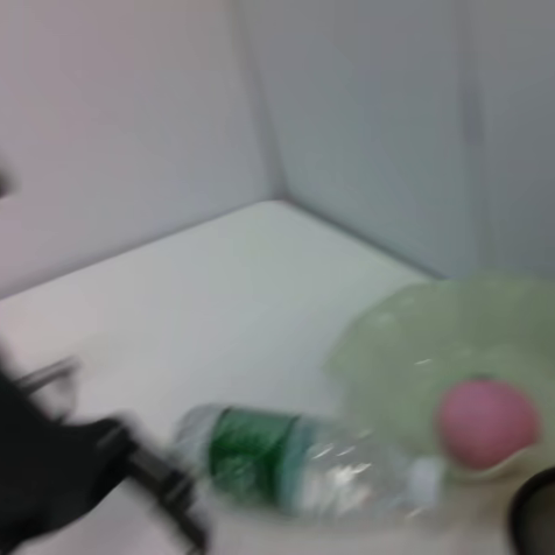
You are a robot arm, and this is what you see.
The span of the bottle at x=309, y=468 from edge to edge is 6 cm.
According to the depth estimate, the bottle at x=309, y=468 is 42 cm from the camera.
